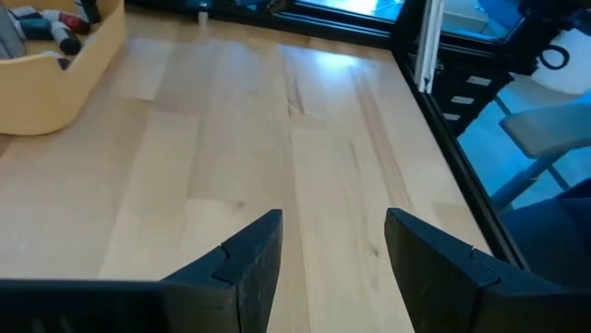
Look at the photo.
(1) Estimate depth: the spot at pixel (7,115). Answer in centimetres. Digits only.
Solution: 21.6
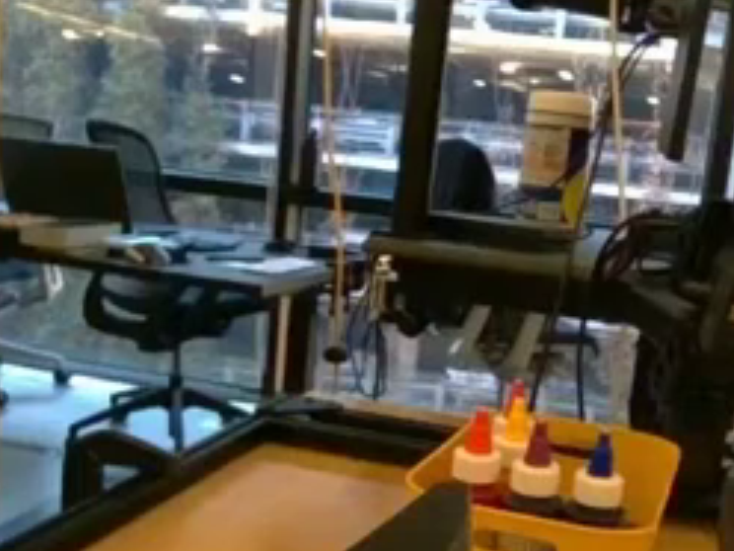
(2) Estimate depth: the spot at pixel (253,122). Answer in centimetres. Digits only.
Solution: 357.7
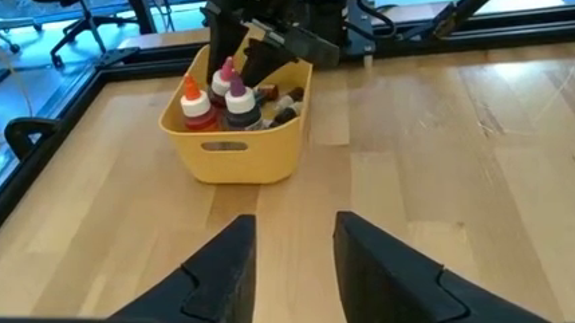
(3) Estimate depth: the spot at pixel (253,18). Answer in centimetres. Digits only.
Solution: 40.1
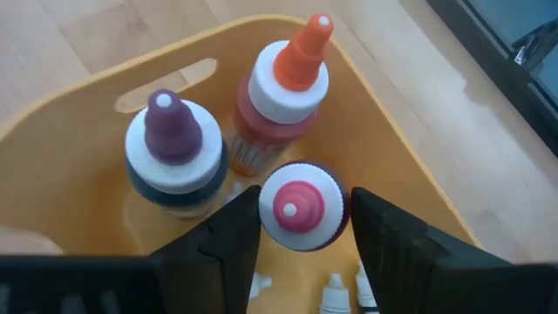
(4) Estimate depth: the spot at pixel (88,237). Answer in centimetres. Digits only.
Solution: 13.0
